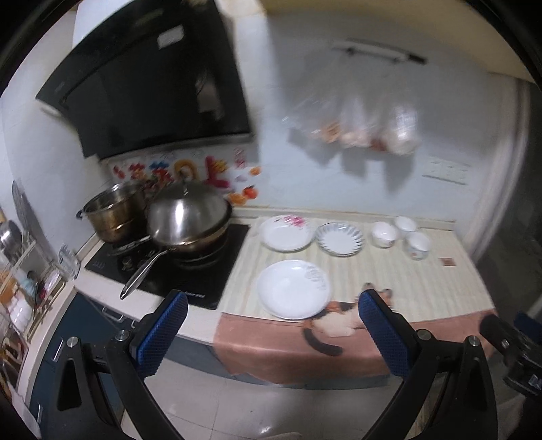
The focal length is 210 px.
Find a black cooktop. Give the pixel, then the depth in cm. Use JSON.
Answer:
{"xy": [203, 271], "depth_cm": 68.1}

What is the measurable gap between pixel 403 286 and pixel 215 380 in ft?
3.737

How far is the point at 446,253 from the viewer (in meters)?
0.692

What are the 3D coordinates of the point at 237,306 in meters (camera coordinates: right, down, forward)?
(-0.103, 0.228, 0.572)

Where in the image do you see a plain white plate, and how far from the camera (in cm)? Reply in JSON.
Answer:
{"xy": [293, 289], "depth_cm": 61.7}

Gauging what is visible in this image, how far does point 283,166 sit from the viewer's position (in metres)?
0.818

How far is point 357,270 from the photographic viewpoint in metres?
0.667

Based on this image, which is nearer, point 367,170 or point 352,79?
point 352,79

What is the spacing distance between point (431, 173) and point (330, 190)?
1.653ft

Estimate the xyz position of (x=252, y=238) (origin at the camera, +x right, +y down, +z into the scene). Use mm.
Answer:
(-82, 40, 824)

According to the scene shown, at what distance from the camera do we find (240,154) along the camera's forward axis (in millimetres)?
805

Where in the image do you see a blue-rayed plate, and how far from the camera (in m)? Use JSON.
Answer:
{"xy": [339, 239], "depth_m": 0.805}

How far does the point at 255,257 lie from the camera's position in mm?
740

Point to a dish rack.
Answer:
[20,271]

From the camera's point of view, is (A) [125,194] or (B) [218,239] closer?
(B) [218,239]

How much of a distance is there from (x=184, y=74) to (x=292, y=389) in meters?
1.566

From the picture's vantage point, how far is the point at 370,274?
2.117 feet

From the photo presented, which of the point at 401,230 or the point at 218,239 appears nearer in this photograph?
the point at 218,239

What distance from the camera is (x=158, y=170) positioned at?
2.872 ft

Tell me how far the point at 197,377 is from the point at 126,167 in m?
1.291

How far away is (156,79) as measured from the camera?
1.671ft

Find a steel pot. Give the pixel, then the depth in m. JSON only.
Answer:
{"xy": [108, 210], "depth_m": 0.598}

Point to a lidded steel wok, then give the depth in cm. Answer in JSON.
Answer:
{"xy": [188, 220], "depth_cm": 58.8}
